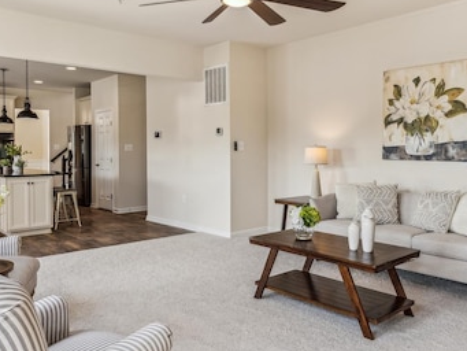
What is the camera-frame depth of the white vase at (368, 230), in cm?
338.3
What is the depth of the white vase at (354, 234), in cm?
343.9
